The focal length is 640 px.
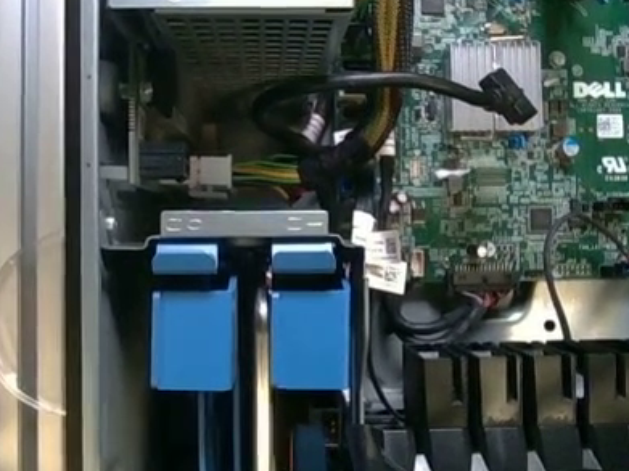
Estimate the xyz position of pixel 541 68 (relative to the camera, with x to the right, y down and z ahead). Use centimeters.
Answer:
(11.3, -8.4, 31.7)

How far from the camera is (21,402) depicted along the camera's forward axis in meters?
0.325

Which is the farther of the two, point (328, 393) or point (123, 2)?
point (328, 393)

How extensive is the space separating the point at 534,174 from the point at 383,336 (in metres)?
0.110

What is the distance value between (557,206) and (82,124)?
24.4 centimetres

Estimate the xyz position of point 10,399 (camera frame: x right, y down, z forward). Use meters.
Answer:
(-0.158, 0.085, 0.324)

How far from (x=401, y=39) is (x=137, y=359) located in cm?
14.5

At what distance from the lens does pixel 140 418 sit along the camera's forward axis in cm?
21.0

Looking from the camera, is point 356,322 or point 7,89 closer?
point 356,322

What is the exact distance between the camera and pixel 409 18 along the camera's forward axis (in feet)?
0.763

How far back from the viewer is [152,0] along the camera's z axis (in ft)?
0.513

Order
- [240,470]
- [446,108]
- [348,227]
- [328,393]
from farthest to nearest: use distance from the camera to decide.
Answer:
[446,108]
[348,227]
[240,470]
[328,393]

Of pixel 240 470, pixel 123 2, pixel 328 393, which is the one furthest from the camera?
pixel 240 470

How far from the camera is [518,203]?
31.7 cm

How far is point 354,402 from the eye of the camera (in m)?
0.177

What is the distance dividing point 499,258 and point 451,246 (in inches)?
0.97

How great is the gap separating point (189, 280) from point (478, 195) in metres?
0.189

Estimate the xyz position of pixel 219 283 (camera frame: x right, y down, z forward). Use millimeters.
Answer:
(-26, 13, 171)

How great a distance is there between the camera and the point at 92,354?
153 mm

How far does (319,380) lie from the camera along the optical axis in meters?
0.172

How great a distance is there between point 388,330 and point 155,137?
171 mm

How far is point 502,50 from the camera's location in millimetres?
307
